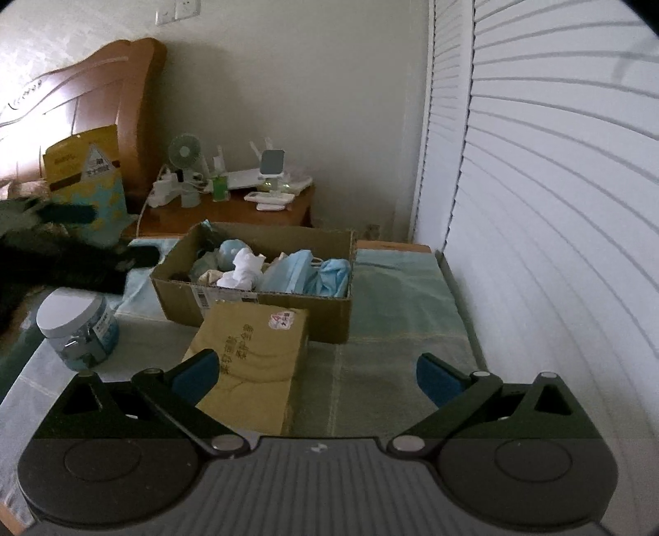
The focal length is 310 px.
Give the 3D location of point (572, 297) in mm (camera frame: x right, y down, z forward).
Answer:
(181, 10, 169)

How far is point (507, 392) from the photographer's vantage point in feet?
0.254

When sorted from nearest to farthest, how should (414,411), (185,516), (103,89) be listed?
(185,516) < (414,411) < (103,89)

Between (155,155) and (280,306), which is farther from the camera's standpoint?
(155,155)

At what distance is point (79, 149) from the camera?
0.598m

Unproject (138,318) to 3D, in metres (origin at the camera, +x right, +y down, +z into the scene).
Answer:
(-0.243, 0.045, 0.349)

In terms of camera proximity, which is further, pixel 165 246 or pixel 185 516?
pixel 165 246

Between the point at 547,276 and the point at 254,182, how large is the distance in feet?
2.690

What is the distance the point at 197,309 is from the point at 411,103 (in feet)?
2.731

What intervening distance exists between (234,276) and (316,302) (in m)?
0.097

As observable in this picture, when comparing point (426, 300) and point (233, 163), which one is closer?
point (426, 300)

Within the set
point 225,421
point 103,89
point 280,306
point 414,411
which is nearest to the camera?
point 225,421

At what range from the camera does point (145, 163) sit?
79.8cm

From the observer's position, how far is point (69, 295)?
0.900ft

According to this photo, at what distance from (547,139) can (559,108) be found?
3.3 cm

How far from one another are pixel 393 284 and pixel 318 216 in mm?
695

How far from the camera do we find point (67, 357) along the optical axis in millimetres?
255

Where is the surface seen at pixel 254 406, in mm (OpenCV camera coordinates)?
(-47, 84, 197)

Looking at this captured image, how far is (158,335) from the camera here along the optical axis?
32.7 centimetres

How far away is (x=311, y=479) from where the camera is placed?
1.82 inches

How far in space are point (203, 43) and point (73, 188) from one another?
1.998 ft

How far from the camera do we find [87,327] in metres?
0.260

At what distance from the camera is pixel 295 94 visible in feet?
2.677
